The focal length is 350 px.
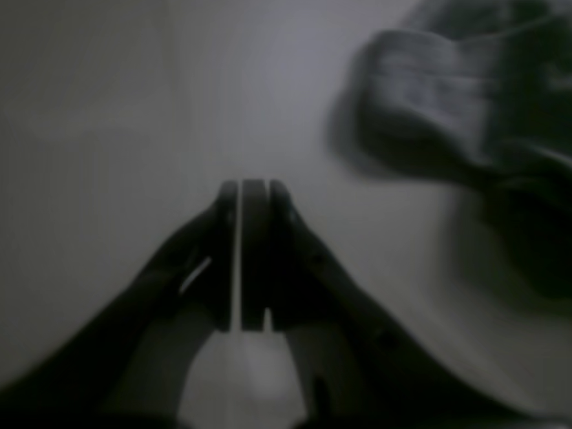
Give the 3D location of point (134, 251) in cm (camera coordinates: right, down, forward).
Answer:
(-6.8, 1.7, 15.0)

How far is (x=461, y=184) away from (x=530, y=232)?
0.141 feet

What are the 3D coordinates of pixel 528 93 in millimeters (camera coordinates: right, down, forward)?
(120, -60, 188)

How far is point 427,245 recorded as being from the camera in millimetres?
178

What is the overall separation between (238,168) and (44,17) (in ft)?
0.408

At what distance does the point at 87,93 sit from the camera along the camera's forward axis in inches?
6.36

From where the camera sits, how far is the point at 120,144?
159mm

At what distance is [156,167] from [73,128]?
0.142ft

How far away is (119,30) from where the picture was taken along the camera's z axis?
6.75 inches

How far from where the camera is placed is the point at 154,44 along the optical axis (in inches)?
6.83

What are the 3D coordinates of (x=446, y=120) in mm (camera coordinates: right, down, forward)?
(78, -46, 183)

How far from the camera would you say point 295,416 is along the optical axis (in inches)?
5.86

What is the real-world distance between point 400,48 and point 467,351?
15.2 cm

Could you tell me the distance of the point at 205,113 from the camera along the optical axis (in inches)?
6.73

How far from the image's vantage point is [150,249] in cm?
15.2

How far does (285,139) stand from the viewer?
17.6cm

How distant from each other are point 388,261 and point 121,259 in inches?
4.87

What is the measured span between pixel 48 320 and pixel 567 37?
0.273m
